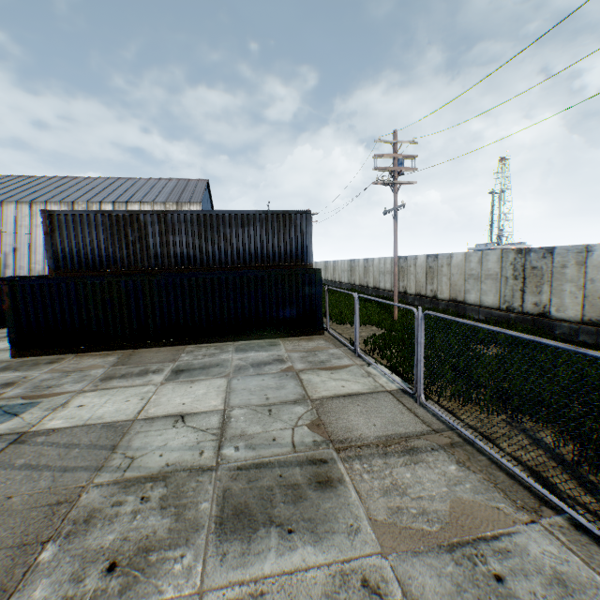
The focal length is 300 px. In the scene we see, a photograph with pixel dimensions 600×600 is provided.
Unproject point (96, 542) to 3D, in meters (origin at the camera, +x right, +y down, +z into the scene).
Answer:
(-2.45, 2.91, 3.60)

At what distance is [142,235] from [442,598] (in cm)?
1545

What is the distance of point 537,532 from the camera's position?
3.55m

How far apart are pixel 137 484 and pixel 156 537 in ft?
3.83

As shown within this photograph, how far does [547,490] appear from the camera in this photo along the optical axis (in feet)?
13.7

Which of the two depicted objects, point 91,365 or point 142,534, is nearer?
point 142,534

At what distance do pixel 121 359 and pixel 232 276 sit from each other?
202 inches

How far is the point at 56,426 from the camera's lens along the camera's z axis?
20.8 feet

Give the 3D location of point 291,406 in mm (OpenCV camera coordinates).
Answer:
(-204, 2443, 6887)

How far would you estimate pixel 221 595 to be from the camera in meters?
2.97

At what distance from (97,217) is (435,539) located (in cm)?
1629

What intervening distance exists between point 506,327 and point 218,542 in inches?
539

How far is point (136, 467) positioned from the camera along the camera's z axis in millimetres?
4941

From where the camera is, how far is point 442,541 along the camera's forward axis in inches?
137

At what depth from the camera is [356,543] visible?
11.4 ft

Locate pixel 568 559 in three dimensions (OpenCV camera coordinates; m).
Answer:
(2.88, 2.78, 3.22)

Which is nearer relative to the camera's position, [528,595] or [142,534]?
[528,595]

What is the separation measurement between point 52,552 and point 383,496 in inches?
161

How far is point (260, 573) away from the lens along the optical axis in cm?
318

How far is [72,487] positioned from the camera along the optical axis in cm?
452

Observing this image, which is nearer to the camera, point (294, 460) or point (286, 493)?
point (286, 493)

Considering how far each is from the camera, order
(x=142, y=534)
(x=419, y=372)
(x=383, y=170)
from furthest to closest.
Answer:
(x=383, y=170) → (x=419, y=372) → (x=142, y=534)

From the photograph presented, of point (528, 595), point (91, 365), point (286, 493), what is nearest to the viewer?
point (528, 595)
